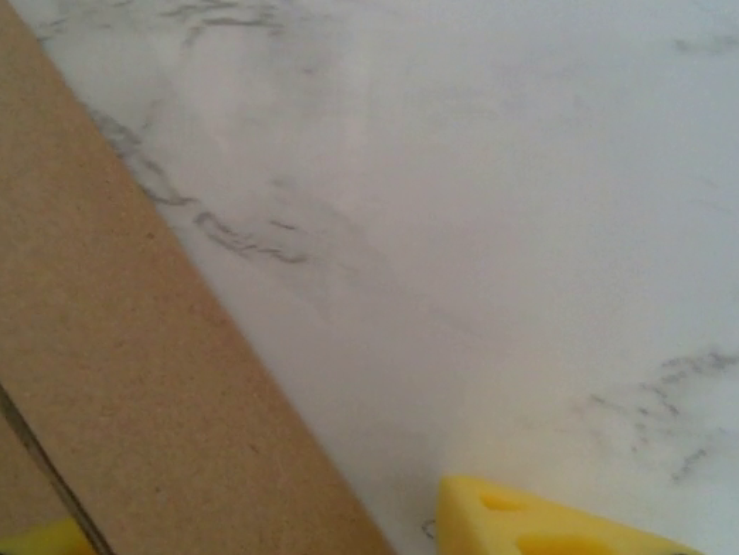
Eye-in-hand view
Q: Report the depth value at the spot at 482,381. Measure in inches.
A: 3.6 in
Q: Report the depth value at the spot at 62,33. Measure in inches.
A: 3.6 in
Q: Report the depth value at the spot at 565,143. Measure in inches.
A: 3.3 in
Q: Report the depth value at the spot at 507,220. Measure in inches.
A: 3.4 in
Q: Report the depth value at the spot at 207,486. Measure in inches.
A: 2.9 in
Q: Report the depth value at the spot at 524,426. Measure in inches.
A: 3.6 in
